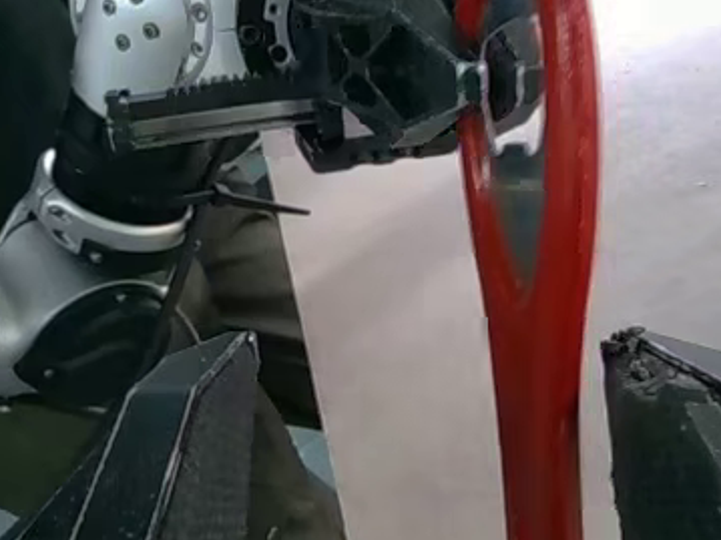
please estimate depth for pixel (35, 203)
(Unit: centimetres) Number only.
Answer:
31.9
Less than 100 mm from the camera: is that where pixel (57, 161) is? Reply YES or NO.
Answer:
NO
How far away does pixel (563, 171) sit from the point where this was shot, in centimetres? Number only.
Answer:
7.9
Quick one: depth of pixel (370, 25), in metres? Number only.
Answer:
0.132
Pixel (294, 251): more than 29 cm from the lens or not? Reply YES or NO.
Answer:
YES
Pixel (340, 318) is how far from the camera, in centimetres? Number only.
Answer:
42.4
